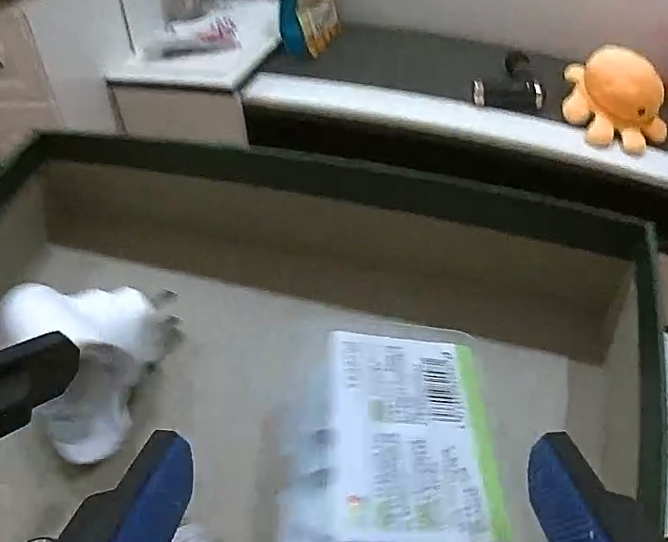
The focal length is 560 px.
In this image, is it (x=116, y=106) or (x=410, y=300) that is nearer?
(x=410, y=300)

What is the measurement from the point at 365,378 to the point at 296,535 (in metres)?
0.052

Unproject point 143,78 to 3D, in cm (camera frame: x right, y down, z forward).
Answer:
(-36.7, -37.2, 98.4)

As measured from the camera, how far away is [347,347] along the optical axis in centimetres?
17.4

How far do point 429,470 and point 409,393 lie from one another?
0.026 m

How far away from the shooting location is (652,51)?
0.962 meters

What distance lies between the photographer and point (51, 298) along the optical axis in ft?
0.576

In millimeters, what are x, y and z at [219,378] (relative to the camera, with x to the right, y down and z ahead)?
(-45, 41, 210)

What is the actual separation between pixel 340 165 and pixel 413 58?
3.018ft

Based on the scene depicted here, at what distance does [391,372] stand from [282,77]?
92.4 centimetres

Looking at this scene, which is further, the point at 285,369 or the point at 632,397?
the point at 285,369

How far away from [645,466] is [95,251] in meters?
0.251

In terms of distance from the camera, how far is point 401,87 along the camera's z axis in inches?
37.54

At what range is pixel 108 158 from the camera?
241mm

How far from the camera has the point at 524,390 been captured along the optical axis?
7.81 inches

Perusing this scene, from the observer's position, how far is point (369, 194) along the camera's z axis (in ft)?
0.698

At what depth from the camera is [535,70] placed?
987mm

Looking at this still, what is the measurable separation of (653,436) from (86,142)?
0.255 m

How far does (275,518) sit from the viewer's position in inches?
6.74

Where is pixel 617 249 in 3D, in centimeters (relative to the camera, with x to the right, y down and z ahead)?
(10.5, -0.9, 18.8)

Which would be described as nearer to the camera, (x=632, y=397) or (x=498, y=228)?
(x=632, y=397)

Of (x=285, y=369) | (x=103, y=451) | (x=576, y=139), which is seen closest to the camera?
(x=103, y=451)

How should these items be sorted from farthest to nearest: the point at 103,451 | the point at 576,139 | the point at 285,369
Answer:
the point at 576,139, the point at 285,369, the point at 103,451
